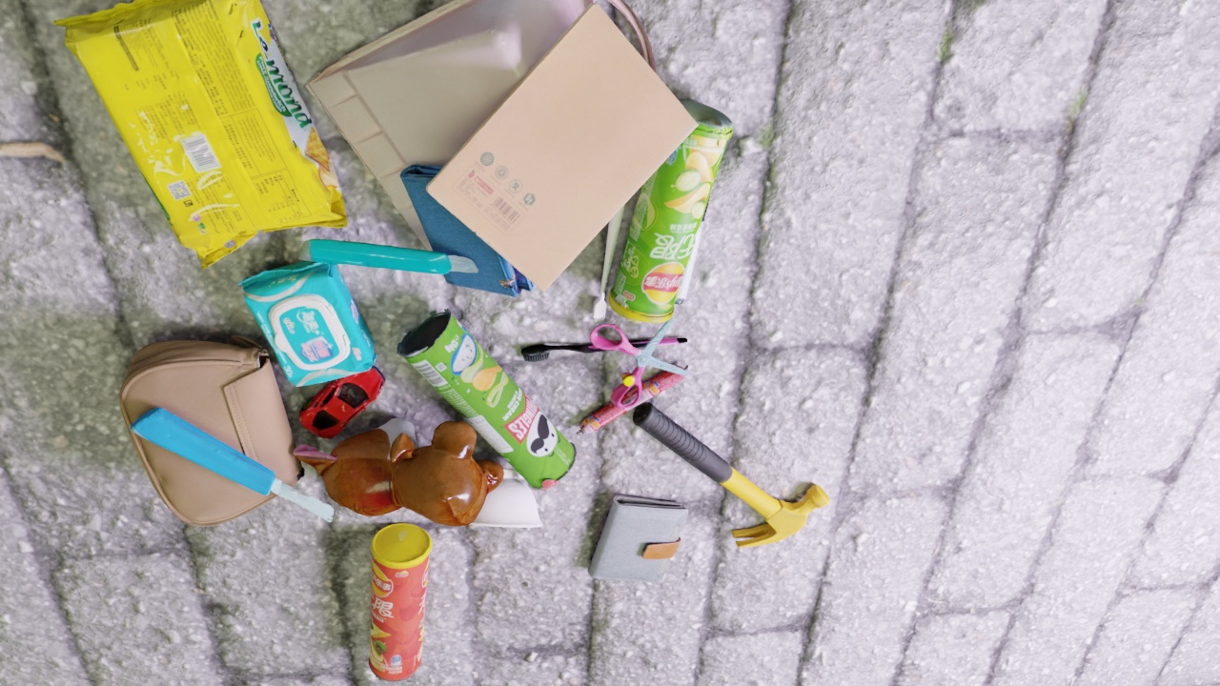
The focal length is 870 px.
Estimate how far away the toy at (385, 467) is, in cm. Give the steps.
Edges: (323, 486), (502, 468)
Physical size: about 19.6 cm
Size in pixels = sqrt((502 - 323)^2 + (486 - 468)^2) = 180 px
Distance from the camera = focal length * physical size / size in pixels = 870 * 19.6 / 180 = 94.7 cm
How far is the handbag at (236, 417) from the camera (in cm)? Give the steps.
Edges: (170, 340), (226, 522)
Physical size: about 19.9 cm
Size in pixels = sqrt((226 - 170)^2 + (522 - 340)^2) = 190 px
Distance from the camera = focal length * physical size / size in pixels = 870 * 19.9 / 190 = 91.1 cm
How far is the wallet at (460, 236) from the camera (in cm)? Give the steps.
Edges: (409, 166), (511, 296)
Physical size: about 15.6 cm
Size in pixels = sqrt((511 - 409)^2 + (296 - 166)^2) = 165 px
Distance from the camera = focal length * physical size / size in pixels = 870 * 15.6 / 165 = 82.3 cm
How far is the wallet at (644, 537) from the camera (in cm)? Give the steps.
Edges: (648, 497), (625, 580)
Physical size: about 11.1 cm
Size in pixels = sqrt((648 - 625)^2 + (580 - 497)^2) = 86 px
Distance from the camera = focal length * physical size / size in pixels = 870 * 11.1 / 86 = 112.3 cm
